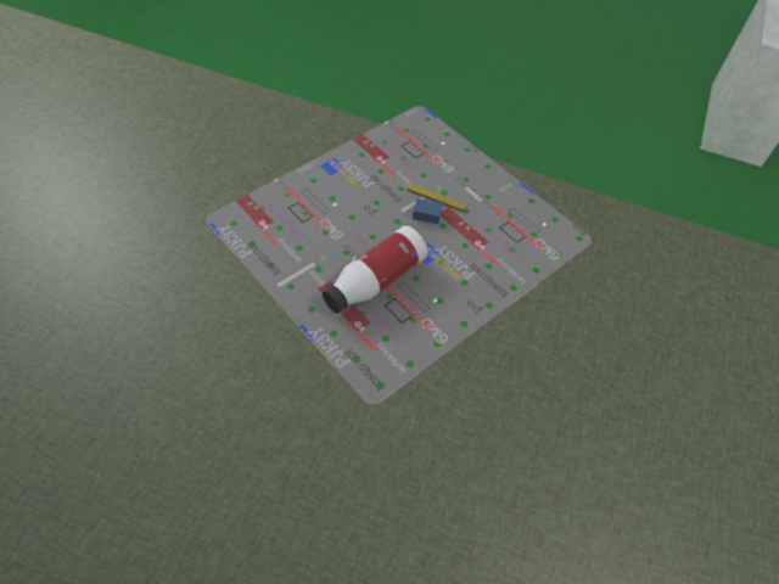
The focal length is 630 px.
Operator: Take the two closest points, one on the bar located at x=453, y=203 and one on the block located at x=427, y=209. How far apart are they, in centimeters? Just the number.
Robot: 1.2
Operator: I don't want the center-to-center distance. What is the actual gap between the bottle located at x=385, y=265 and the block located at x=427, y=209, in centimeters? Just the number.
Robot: 4.6
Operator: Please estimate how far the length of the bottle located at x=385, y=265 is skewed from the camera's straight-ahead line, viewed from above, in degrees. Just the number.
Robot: 43
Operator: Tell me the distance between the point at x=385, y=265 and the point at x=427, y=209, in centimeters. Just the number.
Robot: 12.9
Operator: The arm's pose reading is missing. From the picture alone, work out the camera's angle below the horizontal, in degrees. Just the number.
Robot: 55
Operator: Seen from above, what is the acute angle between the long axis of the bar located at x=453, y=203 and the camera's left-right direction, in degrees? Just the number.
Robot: 26
